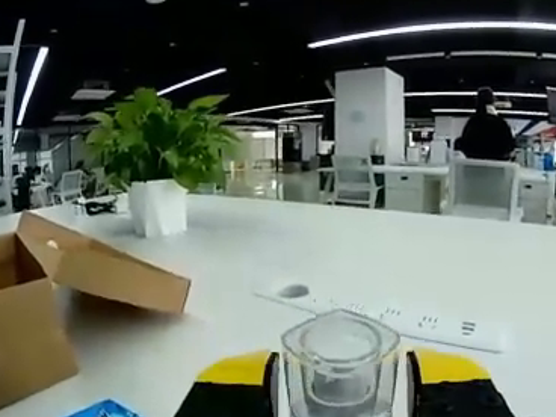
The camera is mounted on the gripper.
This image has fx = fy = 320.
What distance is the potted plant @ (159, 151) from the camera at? 64.8cm
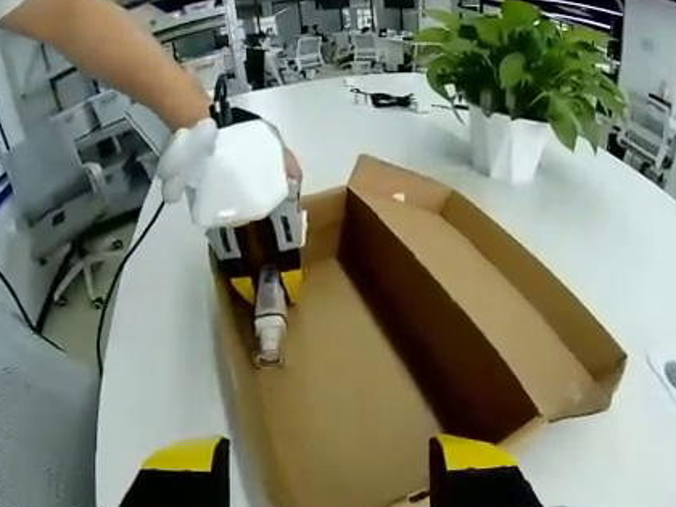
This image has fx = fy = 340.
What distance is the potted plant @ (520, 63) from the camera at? 36.9cm
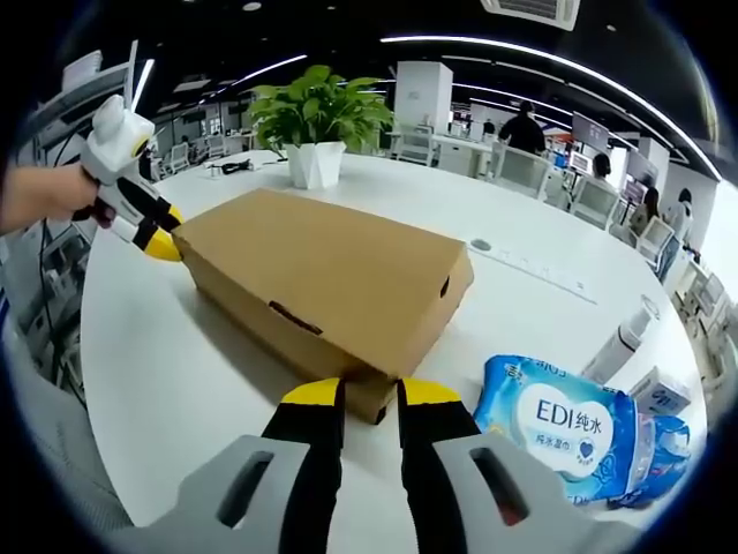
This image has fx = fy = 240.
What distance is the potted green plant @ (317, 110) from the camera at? 42.8cm
